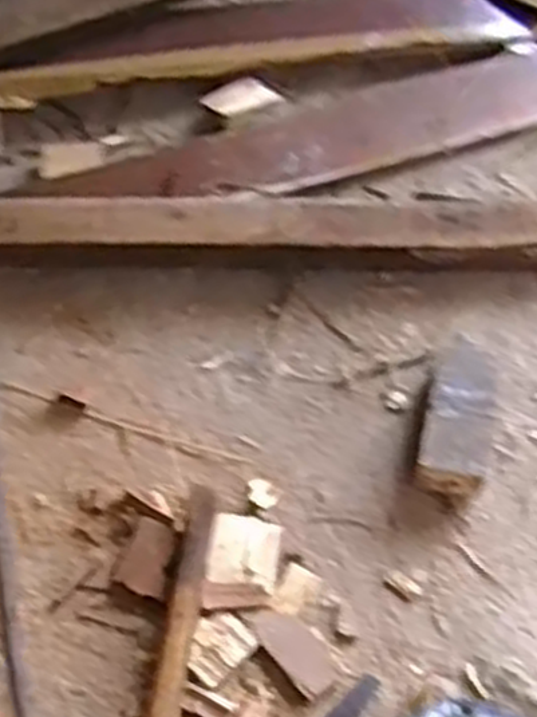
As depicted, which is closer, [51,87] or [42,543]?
[42,543]

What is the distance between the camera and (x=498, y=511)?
2.991ft

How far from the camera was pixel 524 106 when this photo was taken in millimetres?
1153

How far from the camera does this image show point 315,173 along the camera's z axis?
110.5cm

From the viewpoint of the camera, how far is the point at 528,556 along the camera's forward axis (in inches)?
35.04

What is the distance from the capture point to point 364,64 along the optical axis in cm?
117.9

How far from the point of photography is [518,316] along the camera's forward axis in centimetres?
102.8

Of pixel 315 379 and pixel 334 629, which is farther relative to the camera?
pixel 315 379

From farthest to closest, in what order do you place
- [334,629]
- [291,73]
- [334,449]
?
[291,73] → [334,449] → [334,629]

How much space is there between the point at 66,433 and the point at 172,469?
11.1 cm

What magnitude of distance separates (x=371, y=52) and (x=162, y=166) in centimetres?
26.6

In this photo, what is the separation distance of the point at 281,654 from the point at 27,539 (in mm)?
242

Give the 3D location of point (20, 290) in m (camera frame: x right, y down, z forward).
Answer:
(-0.249, -0.068, 1.029)

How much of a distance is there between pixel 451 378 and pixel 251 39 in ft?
1.498

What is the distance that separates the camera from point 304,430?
3.109 ft

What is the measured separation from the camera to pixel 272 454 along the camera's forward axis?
936 millimetres

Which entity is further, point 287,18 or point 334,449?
point 287,18

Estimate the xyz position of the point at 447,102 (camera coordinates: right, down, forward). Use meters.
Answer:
(0.182, -0.260, 1.160)

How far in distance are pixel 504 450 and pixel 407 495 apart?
0.099 meters

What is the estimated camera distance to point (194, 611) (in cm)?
81.0

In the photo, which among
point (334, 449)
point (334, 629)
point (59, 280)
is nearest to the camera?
point (334, 629)

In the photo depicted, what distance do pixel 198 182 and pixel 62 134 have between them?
17.2cm

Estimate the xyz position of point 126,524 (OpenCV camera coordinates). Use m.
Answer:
(-0.122, 0.143, 0.867)
